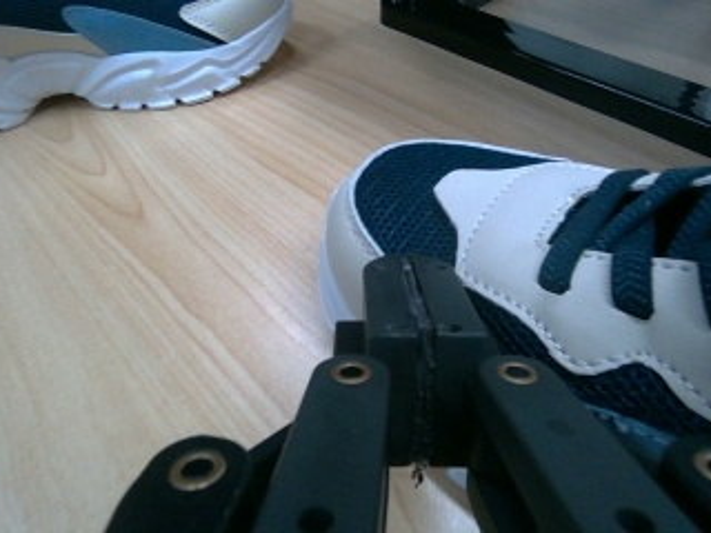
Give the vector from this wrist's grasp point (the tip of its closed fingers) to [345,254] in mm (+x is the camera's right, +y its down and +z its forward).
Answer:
(-13, -10, 21)

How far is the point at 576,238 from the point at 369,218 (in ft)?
0.181

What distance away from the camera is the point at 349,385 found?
2.67 inches

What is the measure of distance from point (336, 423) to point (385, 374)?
0.012m

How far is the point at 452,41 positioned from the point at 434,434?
0.241m

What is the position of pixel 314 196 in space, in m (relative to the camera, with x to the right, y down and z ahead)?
(-0.017, -0.029, 0.198)

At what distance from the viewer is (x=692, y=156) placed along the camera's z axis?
7.71 inches

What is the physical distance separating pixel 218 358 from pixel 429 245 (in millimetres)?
76

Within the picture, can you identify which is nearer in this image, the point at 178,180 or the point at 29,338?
the point at 29,338

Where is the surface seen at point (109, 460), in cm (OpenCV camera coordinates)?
(-6.8, 5.4, 13.5)

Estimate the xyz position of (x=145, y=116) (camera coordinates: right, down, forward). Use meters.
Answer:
(-0.107, -0.076, 0.246)

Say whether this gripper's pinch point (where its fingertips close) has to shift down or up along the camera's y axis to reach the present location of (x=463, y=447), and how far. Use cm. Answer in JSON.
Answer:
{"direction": "down", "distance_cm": 2.3}

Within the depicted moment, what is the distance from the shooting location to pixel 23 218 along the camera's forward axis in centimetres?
20.3

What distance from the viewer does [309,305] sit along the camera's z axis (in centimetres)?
16.3

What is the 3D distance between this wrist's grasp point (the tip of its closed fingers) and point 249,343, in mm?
65

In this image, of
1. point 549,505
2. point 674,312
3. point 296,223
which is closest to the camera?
point 549,505

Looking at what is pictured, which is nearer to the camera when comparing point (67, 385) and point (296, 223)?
point (67, 385)

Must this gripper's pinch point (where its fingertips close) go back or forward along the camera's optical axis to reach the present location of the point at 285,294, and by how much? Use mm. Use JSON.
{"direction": "forward", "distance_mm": 55}

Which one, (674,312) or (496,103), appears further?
(496,103)

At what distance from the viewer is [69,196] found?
21.0cm

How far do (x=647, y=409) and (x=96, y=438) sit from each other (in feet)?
0.459

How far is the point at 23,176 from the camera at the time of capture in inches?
8.75

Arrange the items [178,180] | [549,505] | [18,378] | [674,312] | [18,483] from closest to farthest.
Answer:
[549,505] < [674,312] < [18,483] < [18,378] < [178,180]

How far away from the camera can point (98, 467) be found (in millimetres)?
134

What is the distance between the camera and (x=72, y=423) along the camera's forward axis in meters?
0.143

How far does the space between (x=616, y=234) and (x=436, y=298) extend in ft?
0.134

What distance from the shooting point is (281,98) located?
0.811ft
